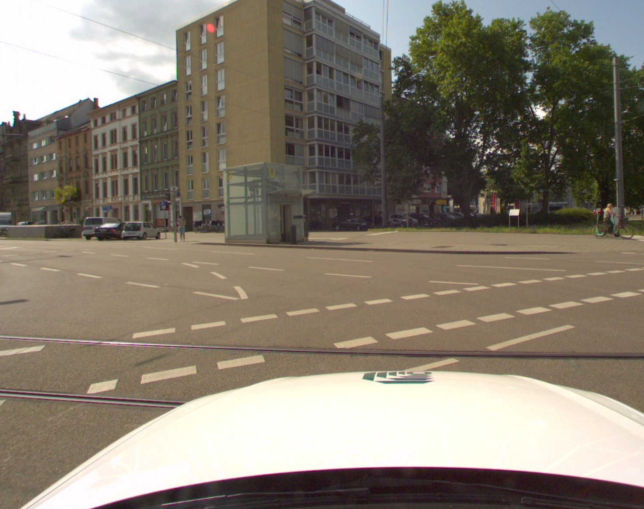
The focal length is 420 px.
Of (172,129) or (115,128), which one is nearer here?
(172,129)

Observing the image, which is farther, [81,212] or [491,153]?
[81,212]

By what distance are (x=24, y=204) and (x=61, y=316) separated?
3728 inches

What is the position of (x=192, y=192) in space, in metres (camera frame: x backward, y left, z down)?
(-49.57, 13.95, -6.93)

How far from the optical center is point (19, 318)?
8165 mm

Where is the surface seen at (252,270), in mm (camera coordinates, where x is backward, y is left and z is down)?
(-12358, 1836, 402)

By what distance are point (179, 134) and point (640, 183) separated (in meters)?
50.5

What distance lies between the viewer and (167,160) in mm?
53513

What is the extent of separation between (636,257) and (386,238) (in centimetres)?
1514

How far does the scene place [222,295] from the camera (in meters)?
8.83

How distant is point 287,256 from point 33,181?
85.1m

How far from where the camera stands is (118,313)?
25.8 ft

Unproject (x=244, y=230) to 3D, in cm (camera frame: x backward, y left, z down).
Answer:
(-2478, 414, -141)

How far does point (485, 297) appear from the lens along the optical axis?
6957mm

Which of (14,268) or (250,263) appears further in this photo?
(14,268)

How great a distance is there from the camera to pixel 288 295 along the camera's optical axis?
8.38m

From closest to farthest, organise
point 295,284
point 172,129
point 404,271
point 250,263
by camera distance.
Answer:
1. point 295,284
2. point 404,271
3. point 250,263
4. point 172,129

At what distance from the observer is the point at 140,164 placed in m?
57.4

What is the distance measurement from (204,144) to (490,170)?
3190 centimetres

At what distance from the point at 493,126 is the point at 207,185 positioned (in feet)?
99.6

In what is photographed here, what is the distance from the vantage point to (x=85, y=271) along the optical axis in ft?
47.9

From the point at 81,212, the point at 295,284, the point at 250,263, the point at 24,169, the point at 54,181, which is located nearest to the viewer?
the point at 295,284

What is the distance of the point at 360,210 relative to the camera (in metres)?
49.4
